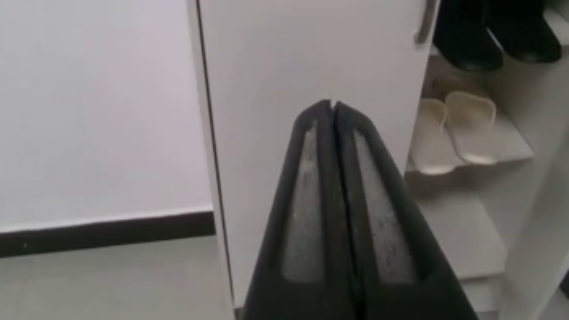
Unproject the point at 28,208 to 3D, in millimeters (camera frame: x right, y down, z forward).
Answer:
(-498, 94, 1044)

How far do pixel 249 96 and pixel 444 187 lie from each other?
2.027 ft

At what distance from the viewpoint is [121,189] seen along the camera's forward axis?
3.420 ft

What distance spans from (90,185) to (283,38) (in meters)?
0.64

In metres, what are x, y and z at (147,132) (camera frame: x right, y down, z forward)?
(-0.246, -0.051, 0.959)

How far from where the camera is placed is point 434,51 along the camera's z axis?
0.68m

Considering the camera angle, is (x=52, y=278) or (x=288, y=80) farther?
(x=52, y=278)

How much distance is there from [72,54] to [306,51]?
455 millimetres

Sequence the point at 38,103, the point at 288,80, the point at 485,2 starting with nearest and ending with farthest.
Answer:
the point at 288,80 → the point at 485,2 → the point at 38,103

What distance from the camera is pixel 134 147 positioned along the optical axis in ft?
3.21

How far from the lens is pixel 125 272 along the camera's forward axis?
1.10 meters

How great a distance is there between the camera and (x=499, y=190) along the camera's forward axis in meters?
0.97

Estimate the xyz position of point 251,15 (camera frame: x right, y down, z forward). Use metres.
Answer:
(-0.033, -0.142, 0.518)

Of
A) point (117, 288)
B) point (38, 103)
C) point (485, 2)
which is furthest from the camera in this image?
point (117, 288)

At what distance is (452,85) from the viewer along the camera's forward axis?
92.5 cm

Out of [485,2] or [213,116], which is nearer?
[213,116]

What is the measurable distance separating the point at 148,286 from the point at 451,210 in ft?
2.03

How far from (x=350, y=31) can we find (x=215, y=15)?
142 mm

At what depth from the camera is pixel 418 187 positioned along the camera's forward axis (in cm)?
105.8

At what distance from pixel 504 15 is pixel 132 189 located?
2.387ft

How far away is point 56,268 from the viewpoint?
43.28 inches

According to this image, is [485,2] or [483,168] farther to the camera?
[483,168]

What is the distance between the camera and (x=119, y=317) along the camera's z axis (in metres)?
1.03
